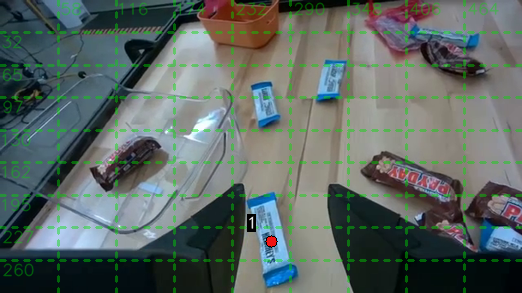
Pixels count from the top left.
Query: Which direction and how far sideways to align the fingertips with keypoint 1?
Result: 0.3 cm to the left.
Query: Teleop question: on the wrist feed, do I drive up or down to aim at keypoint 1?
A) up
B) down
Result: B) down
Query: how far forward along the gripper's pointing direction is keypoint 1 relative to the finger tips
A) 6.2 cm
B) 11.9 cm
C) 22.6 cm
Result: B) 11.9 cm
